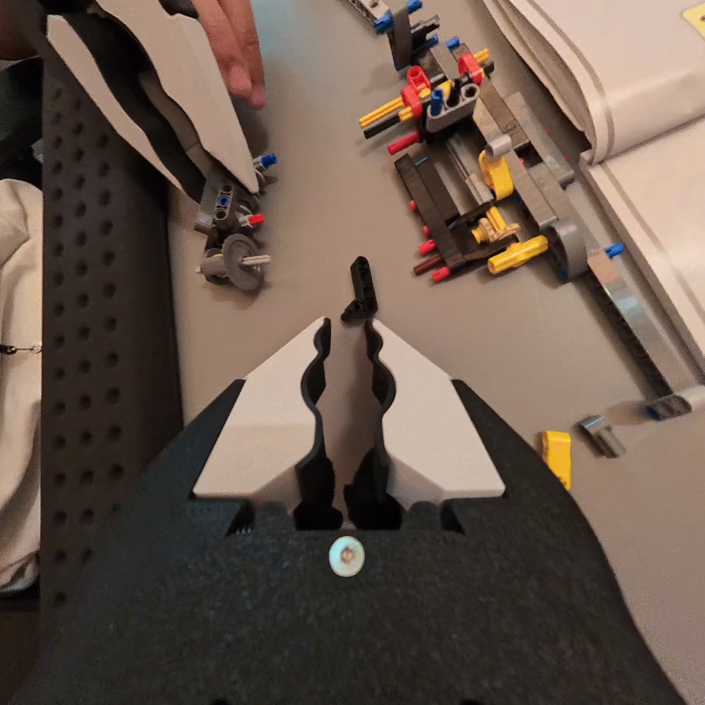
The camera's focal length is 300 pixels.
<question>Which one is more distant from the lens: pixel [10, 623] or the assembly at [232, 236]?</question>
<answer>The farther one is pixel [10, 623].</answer>
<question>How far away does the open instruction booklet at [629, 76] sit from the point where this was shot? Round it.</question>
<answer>12 centimetres or so.</answer>
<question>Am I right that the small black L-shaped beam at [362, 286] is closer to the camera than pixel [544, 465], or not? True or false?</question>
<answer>False</answer>
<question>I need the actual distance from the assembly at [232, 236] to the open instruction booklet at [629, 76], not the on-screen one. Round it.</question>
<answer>Estimated: 18 centimetres.</answer>
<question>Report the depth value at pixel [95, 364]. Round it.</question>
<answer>That's 18 centimetres.</answer>
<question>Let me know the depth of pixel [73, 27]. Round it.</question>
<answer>Approximately 13 centimetres.</answer>
